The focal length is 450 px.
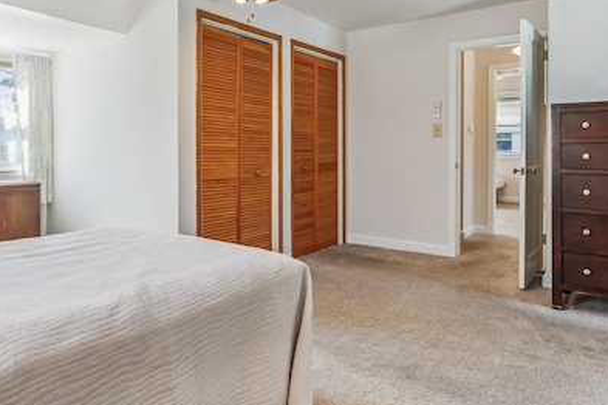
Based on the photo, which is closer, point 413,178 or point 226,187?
point 226,187

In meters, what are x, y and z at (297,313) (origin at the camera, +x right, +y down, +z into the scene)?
(-0.03, 0.41, 1.76)

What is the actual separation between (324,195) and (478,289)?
1.93m

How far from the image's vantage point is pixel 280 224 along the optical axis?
441 centimetres

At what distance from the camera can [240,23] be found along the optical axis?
3.70 metres

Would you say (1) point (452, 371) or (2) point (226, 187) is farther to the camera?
(2) point (226, 187)

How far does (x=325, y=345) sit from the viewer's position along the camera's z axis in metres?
2.57

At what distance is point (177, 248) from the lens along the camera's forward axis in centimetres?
182

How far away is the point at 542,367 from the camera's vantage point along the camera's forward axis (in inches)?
94.3

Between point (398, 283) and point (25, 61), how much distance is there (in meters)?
3.94

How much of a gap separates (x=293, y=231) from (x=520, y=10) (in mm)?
2977

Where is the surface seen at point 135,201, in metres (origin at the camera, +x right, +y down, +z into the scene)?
(-1.37, -0.01, 3.55)

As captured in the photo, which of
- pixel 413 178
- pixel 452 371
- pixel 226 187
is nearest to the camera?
pixel 452 371

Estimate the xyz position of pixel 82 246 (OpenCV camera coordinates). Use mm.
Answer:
(-913, 178, 1812)

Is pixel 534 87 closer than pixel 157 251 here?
No

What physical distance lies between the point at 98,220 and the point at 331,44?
10.0 feet

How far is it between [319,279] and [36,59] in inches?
132

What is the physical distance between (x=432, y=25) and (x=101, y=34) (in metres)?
3.23

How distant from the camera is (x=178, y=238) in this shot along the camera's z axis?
201cm

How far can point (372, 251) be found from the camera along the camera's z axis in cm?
495

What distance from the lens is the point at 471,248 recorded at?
5.17 m

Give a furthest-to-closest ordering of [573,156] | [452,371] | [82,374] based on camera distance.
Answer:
[573,156] > [452,371] > [82,374]

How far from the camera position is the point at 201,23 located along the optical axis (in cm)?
338
